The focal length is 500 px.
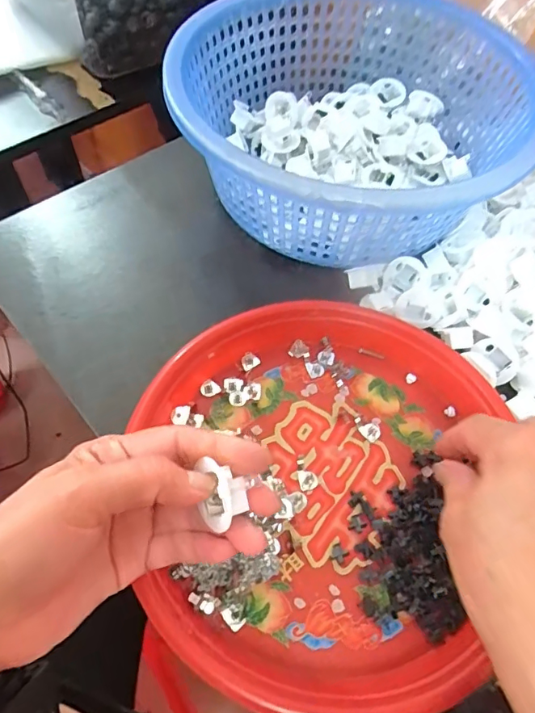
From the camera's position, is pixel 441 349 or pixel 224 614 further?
pixel 441 349

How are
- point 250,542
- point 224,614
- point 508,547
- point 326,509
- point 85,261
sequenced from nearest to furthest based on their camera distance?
point 508,547, point 250,542, point 224,614, point 326,509, point 85,261

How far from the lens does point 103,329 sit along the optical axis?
372 millimetres

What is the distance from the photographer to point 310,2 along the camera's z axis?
440mm

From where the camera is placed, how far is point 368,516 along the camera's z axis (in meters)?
0.296

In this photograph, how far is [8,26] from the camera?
0.584 metres

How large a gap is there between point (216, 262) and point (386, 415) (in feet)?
0.611

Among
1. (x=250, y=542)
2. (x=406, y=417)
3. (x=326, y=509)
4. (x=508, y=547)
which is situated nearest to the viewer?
(x=508, y=547)

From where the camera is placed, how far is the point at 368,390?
1.136ft

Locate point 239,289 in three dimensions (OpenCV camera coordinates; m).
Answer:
(-0.023, -0.054, 0.401)

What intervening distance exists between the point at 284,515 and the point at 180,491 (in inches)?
4.16

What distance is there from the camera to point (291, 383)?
0.346 metres

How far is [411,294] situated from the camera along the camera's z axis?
1.201 ft

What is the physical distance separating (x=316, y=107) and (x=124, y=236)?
203 millimetres

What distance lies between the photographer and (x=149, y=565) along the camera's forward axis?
0.242m

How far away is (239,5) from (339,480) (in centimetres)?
38.8

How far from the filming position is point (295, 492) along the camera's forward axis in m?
0.304

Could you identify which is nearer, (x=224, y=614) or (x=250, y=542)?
(x=250, y=542)

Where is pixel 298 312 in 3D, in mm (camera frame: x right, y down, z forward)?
(22, -30, 349)

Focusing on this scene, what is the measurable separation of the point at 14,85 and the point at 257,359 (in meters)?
0.413

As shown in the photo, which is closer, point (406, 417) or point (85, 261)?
point (406, 417)

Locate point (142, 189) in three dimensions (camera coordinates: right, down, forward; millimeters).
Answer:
(-112, -150, 446)

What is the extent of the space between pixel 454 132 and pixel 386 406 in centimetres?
28.1
